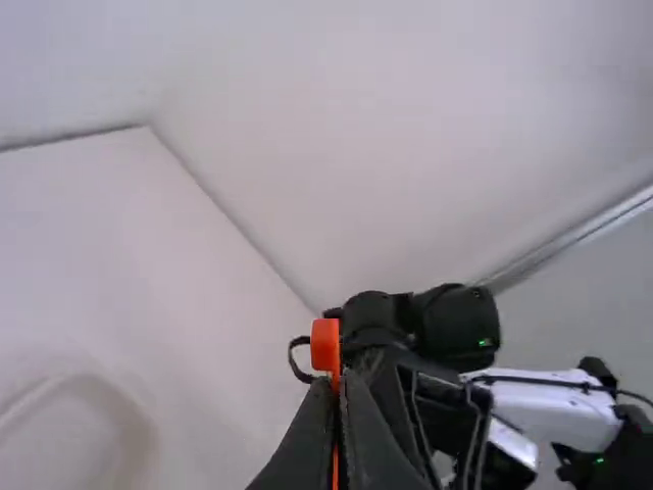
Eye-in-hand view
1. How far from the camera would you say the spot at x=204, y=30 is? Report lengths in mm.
741 mm.
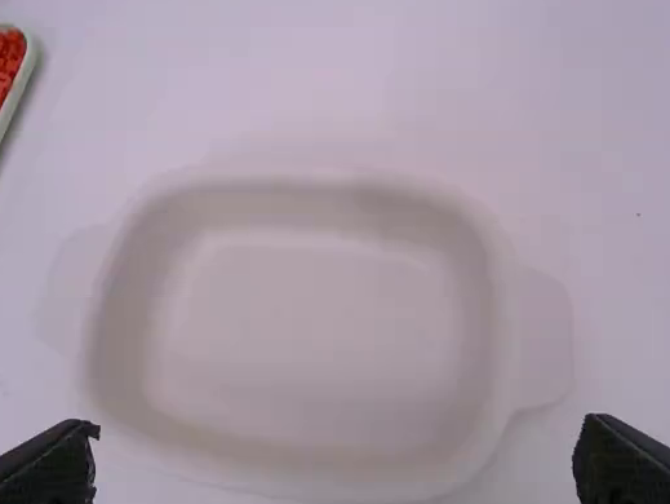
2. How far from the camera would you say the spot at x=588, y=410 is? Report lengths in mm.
229 mm.
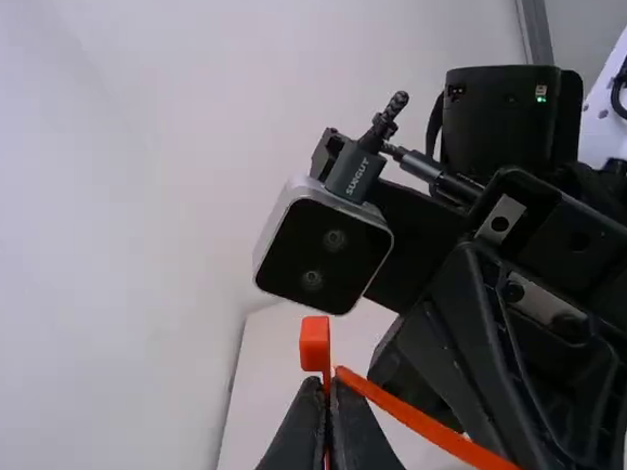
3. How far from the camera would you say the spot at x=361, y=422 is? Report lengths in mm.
68 mm.
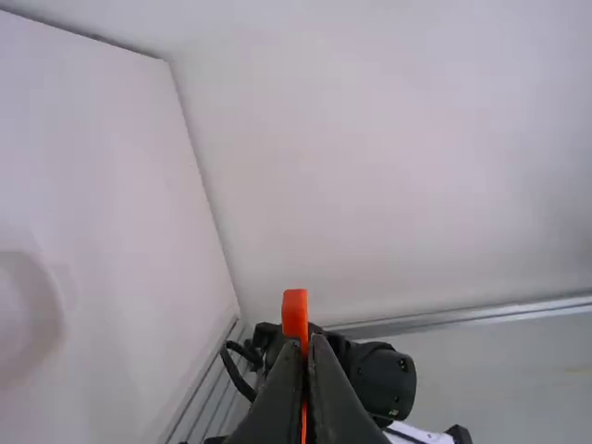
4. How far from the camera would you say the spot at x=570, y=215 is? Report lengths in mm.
840 mm.
